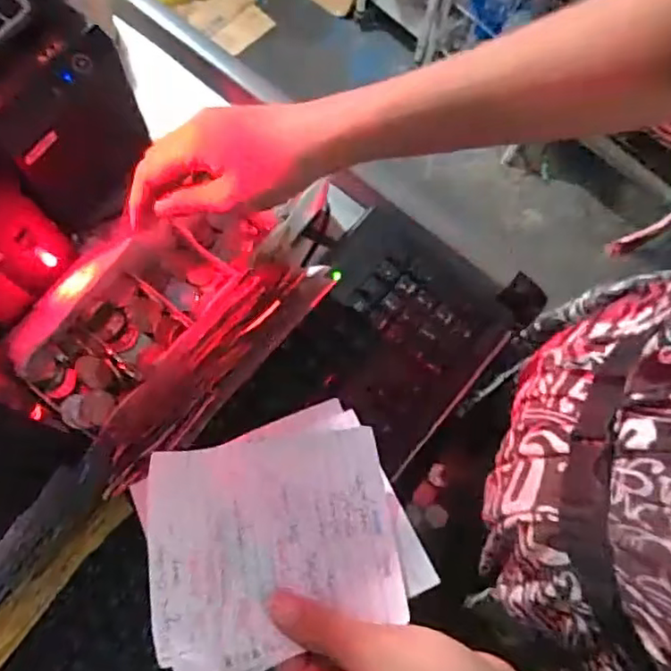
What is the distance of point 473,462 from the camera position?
71.4 centimetres

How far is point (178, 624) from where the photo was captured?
295 mm

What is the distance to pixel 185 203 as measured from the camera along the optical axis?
396mm

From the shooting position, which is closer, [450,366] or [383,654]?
[383,654]

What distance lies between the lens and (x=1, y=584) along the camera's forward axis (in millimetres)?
397

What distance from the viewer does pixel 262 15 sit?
1.804 metres

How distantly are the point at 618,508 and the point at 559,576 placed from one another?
0.069 m

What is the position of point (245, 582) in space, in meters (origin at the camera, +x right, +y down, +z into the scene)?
(-0.047, 0.126, 0.314)

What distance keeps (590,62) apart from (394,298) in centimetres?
22.4

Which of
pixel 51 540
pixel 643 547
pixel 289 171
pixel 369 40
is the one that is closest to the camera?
pixel 643 547

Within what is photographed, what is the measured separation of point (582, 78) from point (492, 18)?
1.217m

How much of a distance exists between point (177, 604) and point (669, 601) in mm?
236

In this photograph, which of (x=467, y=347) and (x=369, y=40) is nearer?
(x=467, y=347)

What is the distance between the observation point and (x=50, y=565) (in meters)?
0.412

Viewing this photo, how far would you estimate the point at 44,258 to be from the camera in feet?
1.604

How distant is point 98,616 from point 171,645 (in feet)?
0.566

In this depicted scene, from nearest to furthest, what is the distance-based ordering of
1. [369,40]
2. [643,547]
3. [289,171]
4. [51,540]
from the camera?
1. [643,547]
2. [289,171]
3. [51,540]
4. [369,40]

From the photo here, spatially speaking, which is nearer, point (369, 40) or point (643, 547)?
point (643, 547)

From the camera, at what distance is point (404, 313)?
51.1 cm

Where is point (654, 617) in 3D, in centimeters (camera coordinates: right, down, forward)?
(15.4, 13.7, 31.6)

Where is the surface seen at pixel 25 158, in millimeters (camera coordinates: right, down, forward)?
(-236, -135, 449)

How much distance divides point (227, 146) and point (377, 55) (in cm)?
158.8

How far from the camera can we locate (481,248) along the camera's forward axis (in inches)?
63.98
